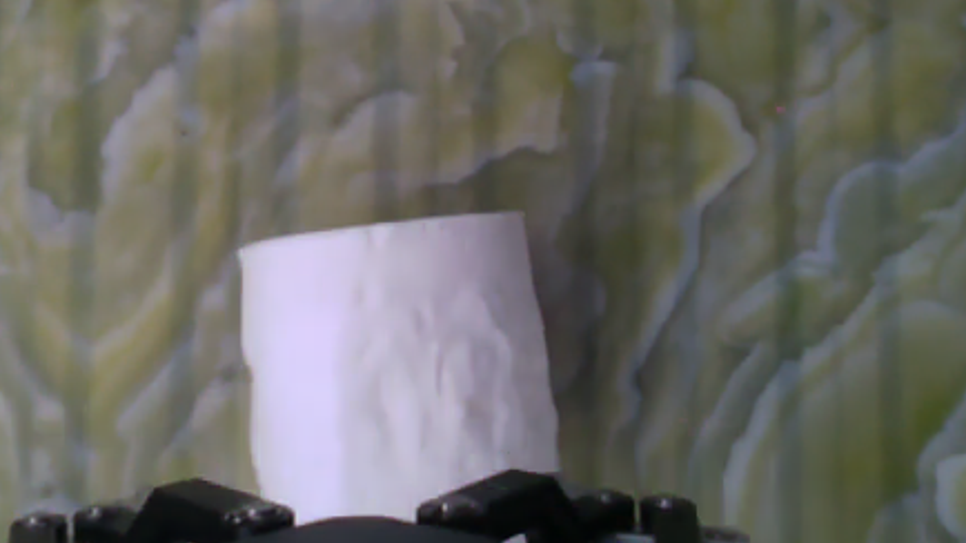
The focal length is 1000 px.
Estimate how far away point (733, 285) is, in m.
0.402
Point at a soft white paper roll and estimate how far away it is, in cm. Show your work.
Pixel: (395, 334)
Opposite edges: (252, 390), (545, 351)
Span in pixels = sqrt((545 - 252)^2 + (390 - 351)^2) = 296 px
True span: about 9.8 cm
Distance from the camera = focal length * true span / span in pixels = 1000 * 9.8 / 296 = 33.1 cm
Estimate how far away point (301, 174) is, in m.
0.402
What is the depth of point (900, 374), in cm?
40.0
